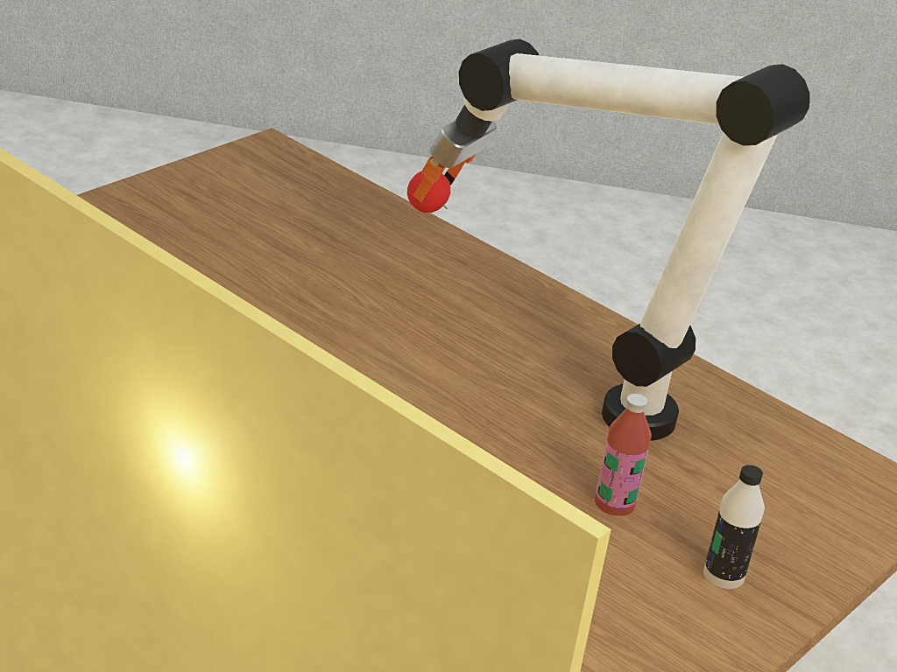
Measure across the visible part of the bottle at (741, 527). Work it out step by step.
Real span ≈ 5.8 cm
Edges: (717, 520), (757, 532)
Apparent span = sqrt((757 - 717)^2 + (532 - 520)^2) = 42 px
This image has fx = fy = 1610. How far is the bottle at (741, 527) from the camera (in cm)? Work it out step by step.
Depth = focal length * real span / apparent span = 1610 * 5.8 / 42 = 222.3 cm
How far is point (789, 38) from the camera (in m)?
4.43
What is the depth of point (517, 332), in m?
2.81
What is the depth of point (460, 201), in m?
4.54
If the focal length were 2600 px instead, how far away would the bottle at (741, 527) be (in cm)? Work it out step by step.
Depth = focal length * real span / apparent span = 2600 * 5.8 / 42 = 359.0 cm
